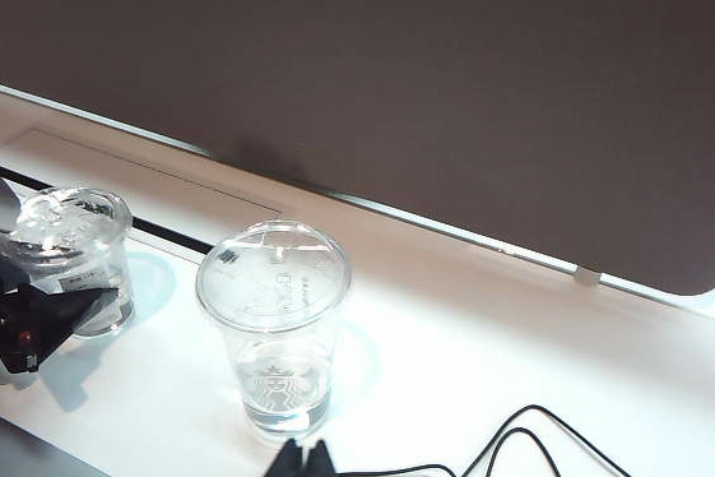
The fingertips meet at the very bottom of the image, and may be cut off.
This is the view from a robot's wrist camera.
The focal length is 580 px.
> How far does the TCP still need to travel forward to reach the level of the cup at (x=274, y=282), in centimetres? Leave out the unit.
22.7
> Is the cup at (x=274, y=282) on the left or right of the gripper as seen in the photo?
left
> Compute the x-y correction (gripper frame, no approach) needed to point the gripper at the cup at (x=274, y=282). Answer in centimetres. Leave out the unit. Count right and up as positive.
[-5.0, -12.7]
